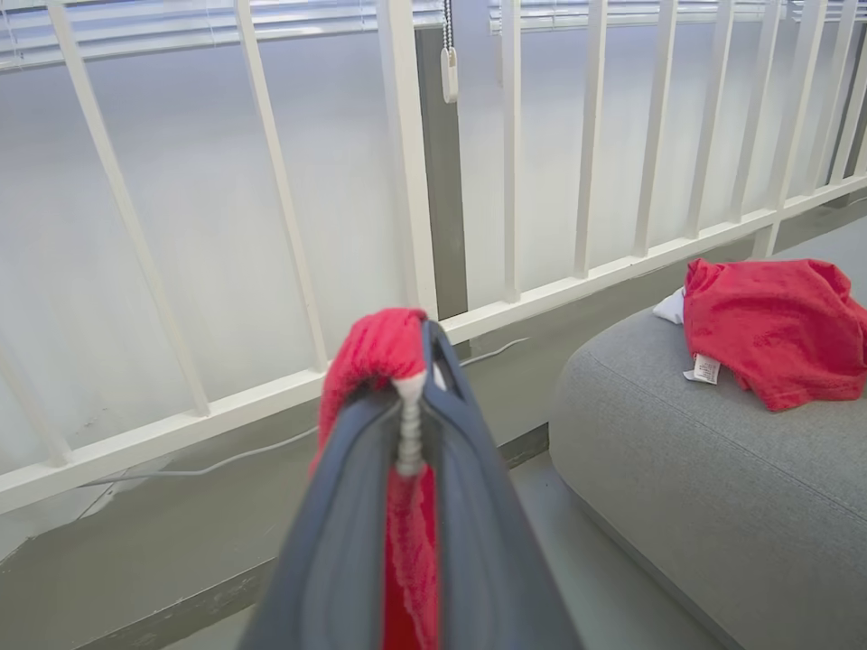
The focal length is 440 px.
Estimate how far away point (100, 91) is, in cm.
65.2
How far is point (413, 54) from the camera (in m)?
0.619
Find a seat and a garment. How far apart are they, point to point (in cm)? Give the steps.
Seat: pixel (720, 470), depth ≈ 43.8 cm
Garment: pixel (783, 329), depth ≈ 43.9 cm
Offset in the image plane ≈ 16.0 cm
Depth offset = 43.9 − 43.8 = 0.1 cm
Distance = √(offset in the image plane² + depth offset²) = √(16.0² + 0.1²) = 16.0 cm
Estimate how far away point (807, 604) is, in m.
0.371
